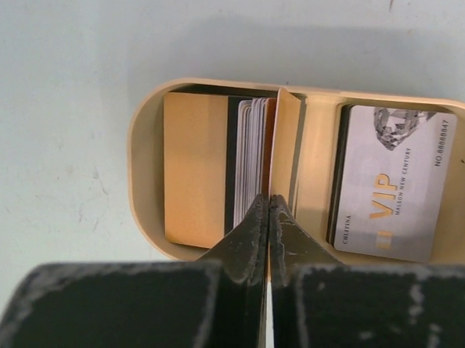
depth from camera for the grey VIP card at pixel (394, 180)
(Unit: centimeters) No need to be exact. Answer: 18cm
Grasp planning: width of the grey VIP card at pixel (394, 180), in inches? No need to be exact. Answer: 2in
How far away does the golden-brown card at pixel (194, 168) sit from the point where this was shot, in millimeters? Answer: 180mm
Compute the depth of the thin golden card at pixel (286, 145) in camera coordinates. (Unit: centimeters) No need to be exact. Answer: 17cm
